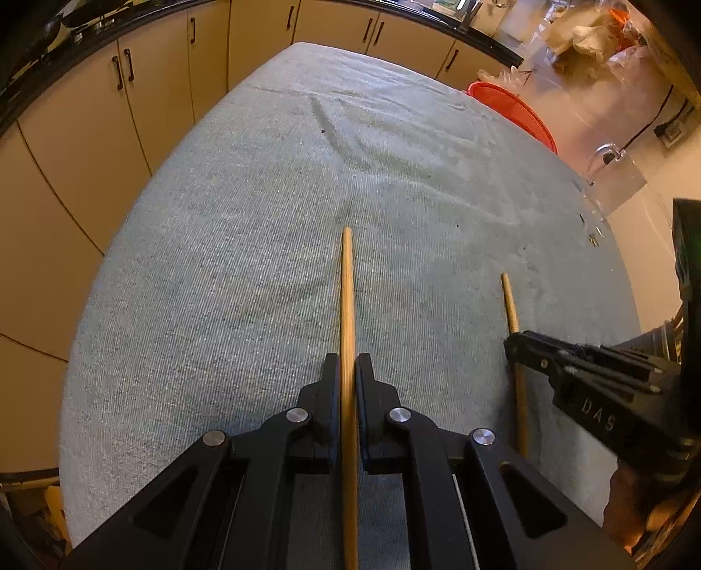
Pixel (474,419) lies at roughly 0.133 m from the camera.
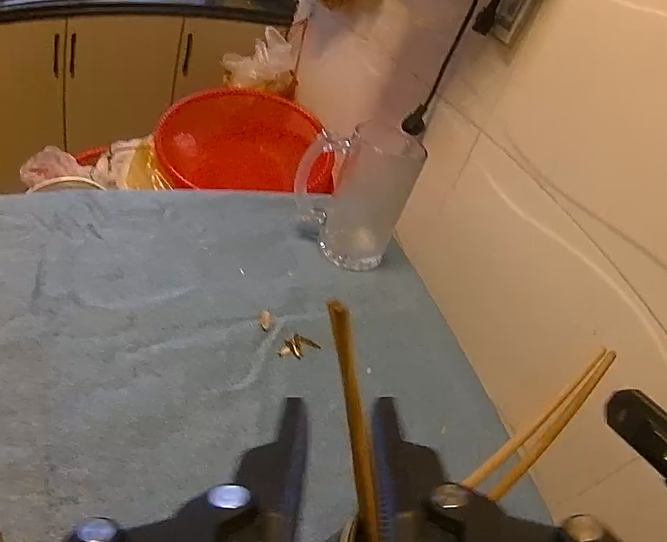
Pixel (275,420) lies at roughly 0.334 m from the camera.
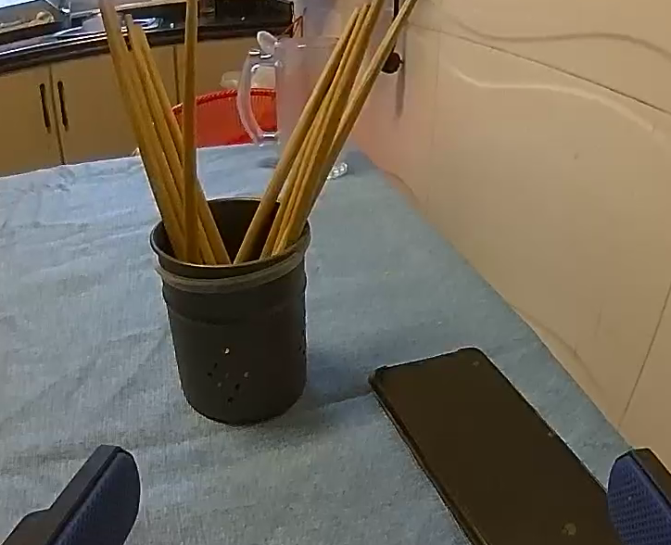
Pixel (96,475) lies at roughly 0.095 m from the camera.
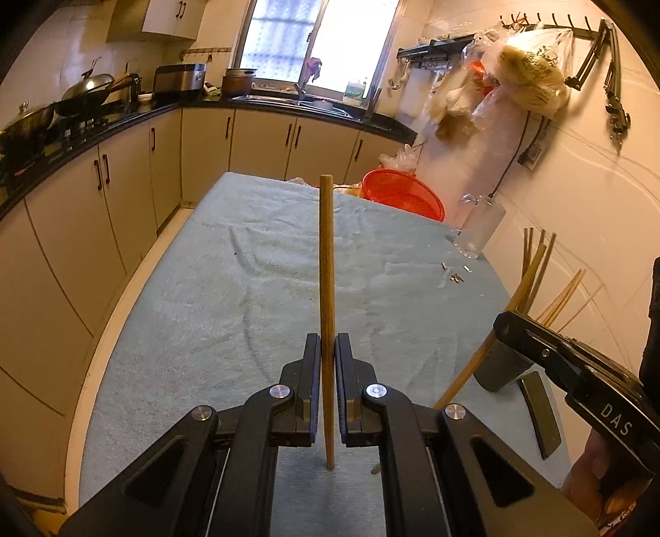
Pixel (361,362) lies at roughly 0.096 m from the camera.
